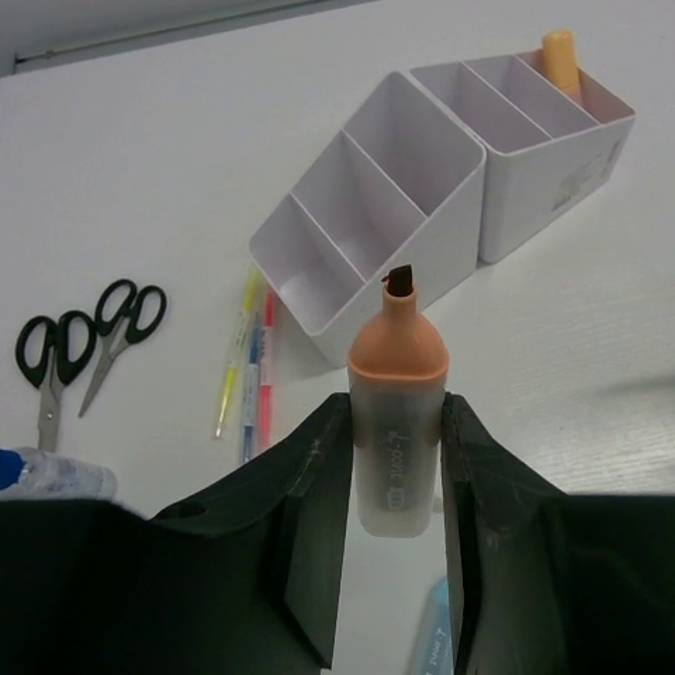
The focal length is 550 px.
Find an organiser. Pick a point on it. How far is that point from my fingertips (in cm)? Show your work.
Where the fingertips would meet: at (395, 405), depth ~ 14.9 cm
Organiser: at (459, 161), depth ~ 33.9 cm
Forward = object depth - fingertip depth = 33.9 - 14.9 = 19.0 cm
Right of the fingertips ~ 3.2 cm
Down from the fingertips ~ -13.0 cm
Total distance = sqrt(forward**2 + right**2 + down**2) = sqrt(19.0**2 + 3.2**2 + (-13.0)**2) = 23.2 cm
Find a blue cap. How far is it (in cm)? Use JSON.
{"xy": [9, 470], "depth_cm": 30.7}
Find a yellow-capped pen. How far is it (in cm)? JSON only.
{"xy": [242, 322], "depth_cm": 43.5}
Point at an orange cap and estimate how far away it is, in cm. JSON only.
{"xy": [400, 348], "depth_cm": 12.2}
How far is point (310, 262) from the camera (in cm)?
43.6
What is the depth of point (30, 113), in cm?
53.9
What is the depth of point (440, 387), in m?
0.133
